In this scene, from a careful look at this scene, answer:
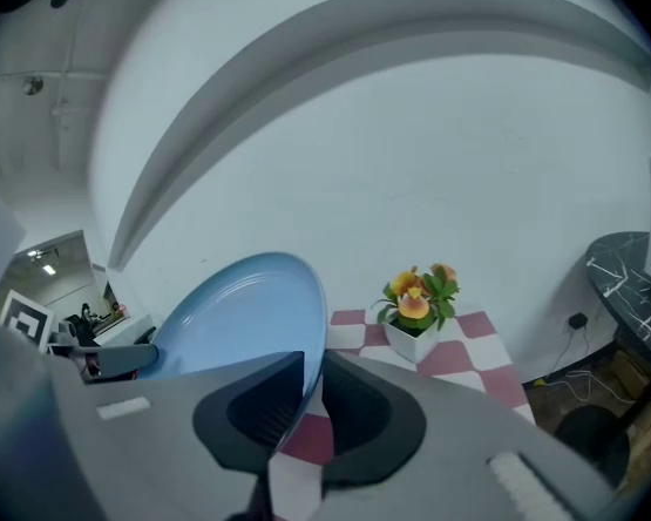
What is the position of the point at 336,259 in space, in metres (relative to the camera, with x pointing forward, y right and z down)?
(0.547, 0.033, -0.002)

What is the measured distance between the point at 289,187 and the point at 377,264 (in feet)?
1.170

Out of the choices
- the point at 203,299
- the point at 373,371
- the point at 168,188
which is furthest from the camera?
the point at 168,188

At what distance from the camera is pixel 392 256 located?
49.0 cm

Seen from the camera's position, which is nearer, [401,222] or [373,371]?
[373,371]

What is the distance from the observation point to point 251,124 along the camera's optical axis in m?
0.481

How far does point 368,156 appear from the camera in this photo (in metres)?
0.427

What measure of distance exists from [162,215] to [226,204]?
0.591 m

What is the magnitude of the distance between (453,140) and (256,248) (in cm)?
69.9

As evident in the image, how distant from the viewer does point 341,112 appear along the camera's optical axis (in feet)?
1.323

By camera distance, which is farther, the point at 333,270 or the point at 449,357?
the point at 333,270

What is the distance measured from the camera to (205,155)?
0.569 metres

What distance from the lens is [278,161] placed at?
50.1 cm

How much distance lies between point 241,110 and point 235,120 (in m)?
0.040

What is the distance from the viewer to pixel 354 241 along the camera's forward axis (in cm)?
51.2

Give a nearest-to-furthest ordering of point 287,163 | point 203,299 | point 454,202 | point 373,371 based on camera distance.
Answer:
point 373,371
point 203,299
point 454,202
point 287,163

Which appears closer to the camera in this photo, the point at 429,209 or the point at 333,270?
the point at 429,209

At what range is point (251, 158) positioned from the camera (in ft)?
1.714

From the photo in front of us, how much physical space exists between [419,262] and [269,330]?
1.493 feet

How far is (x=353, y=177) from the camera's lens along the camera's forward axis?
45.8cm

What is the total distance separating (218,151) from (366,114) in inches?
21.28

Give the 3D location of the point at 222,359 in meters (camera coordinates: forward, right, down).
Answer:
(0.146, -0.102, 0.100)

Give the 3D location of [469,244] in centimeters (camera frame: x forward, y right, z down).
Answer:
(41.2, 39.4, -4.4)
